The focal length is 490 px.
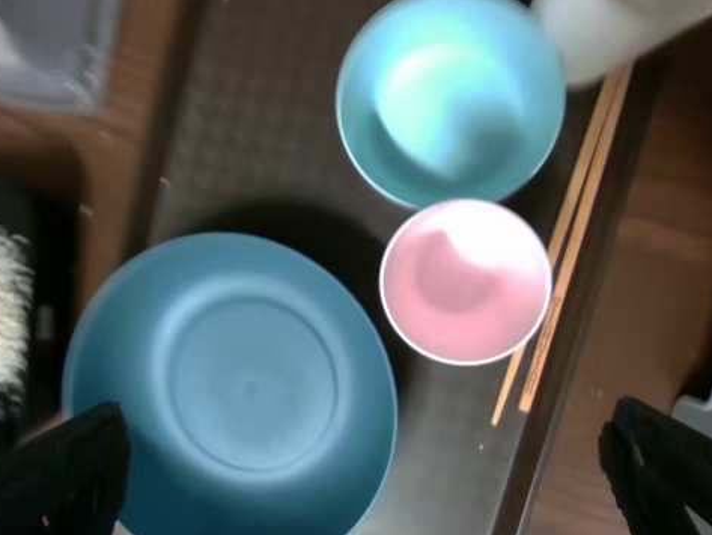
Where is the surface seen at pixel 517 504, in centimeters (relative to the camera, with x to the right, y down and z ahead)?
(10.2, 14.9, 30.7)

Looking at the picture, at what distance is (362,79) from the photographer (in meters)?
0.279

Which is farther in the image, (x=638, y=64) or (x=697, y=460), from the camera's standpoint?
(x=638, y=64)

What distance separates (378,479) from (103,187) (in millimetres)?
269

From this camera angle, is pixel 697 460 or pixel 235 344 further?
pixel 235 344

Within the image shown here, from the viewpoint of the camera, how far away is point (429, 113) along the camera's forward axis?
0.304 m

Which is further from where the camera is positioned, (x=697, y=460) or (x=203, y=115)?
(x=203, y=115)

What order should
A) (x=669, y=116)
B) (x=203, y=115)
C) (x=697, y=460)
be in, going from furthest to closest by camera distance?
1. (x=203, y=115)
2. (x=669, y=116)
3. (x=697, y=460)

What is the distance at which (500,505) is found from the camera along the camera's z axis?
0.309 meters

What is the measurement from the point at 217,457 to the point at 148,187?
0.192m

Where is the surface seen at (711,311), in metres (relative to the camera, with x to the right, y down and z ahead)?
(0.212, 0.026, 0.288)

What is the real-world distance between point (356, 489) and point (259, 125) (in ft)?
0.783

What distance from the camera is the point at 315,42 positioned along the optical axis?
0.318 metres

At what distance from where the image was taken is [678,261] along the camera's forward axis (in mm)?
290

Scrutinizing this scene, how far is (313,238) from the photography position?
0.321m

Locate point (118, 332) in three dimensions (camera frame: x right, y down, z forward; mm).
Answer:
(-151, 41, 311)

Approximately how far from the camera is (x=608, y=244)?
296 mm

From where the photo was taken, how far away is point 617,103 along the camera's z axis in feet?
0.945

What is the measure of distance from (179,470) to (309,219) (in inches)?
7.56

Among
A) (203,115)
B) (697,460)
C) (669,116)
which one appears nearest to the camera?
(697,460)

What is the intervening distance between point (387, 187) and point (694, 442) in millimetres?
225

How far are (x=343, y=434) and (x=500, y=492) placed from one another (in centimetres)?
10.5

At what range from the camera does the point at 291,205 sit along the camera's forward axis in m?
0.323
